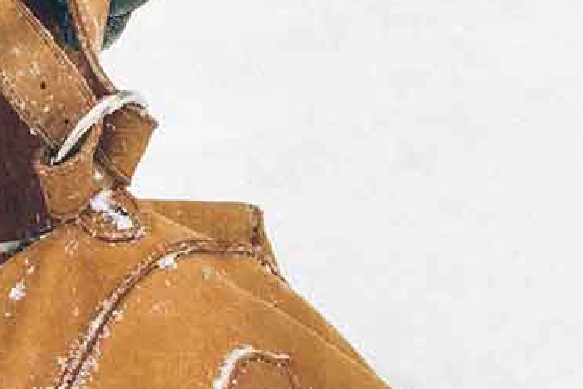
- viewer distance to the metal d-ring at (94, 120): 876 mm
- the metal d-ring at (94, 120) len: 48 mm
